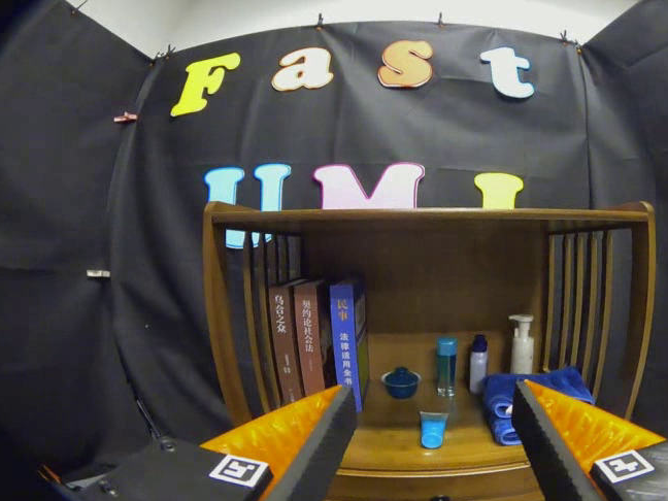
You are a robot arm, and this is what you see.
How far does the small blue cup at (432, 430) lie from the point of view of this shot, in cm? 42cm
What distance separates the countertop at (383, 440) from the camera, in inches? 17in
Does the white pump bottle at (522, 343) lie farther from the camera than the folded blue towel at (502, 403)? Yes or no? yes
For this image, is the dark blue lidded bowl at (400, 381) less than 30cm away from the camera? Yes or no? no
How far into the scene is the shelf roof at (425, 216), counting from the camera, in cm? 34cm
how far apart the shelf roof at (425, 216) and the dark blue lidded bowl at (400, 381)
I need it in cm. 39cm
